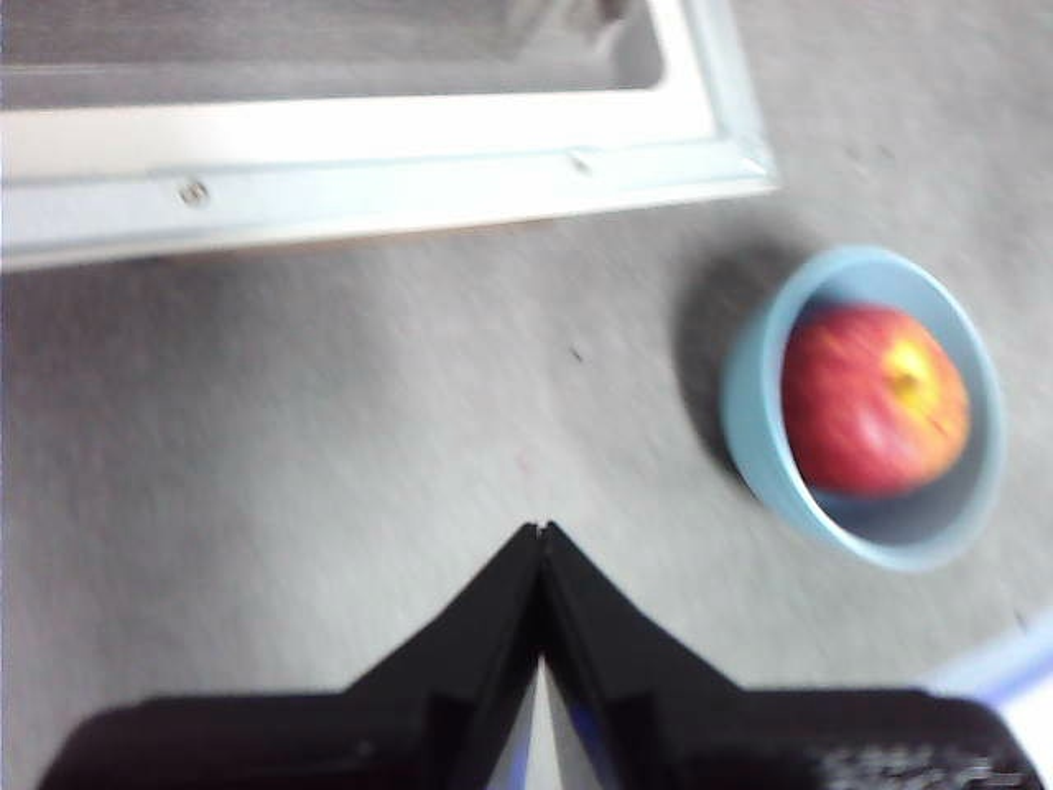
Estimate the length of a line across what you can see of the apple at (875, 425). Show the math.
Physical size ~ 7.3 cm
Opposite edges: (875, 305), (875, 496)
Size in the image = 496 - 305 = 191 px
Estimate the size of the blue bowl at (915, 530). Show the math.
Physical size ~ 11.7 cm
Opposite edges: (739, 337), (1001, 468)
Size in the image = sqrt((1001 - 739)**2 + (468 - 337)**2) = 293 px
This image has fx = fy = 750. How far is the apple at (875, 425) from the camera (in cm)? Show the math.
Depth = focal length * physical size / size in the image = 750 * 7.3 / 191 = 28.7 cm
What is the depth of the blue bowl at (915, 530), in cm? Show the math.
Depth = focal length * physical size / size in the image = 750 * 11.7 / 293 = 29.9 cm
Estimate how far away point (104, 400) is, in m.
0.225
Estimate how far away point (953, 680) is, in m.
0.348
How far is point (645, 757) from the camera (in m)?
0.056
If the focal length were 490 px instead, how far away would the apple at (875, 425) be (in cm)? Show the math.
Depth = focal length * physical size / size in the image = 490 * 7.3 / 191 = 18.7 cm
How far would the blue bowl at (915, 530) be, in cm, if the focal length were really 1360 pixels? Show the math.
Depth = focal length * physical size / size in the image = 1360 * 11.7 / 293 = 54.3 cm
